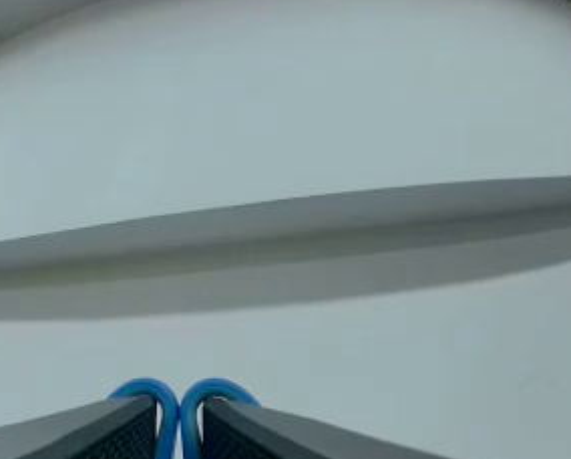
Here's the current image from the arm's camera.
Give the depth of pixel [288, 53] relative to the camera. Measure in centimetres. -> 87.4 cm
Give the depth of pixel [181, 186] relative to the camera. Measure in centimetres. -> 59.0 cm
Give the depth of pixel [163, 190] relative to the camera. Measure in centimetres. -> 58.3 cm
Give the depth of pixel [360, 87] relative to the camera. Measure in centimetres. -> 78.8 cm
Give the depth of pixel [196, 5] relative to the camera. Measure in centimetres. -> 112.3 cm
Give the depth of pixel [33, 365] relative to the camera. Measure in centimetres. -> 50.5 cm
